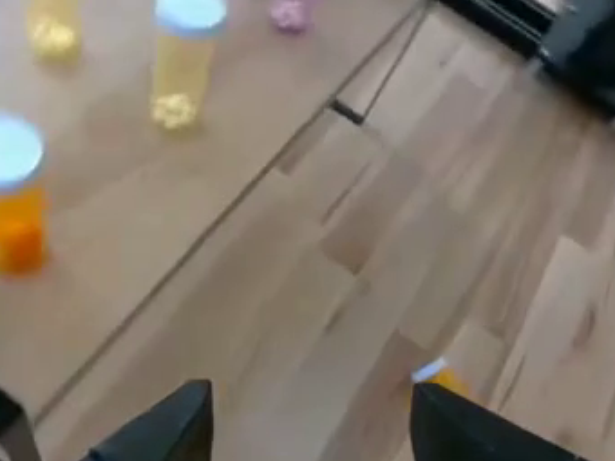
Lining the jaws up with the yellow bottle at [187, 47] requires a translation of 4.4 cm left and 7.4 cm up.
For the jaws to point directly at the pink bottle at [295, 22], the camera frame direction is up.
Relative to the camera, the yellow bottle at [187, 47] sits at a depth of 23.2 cm.
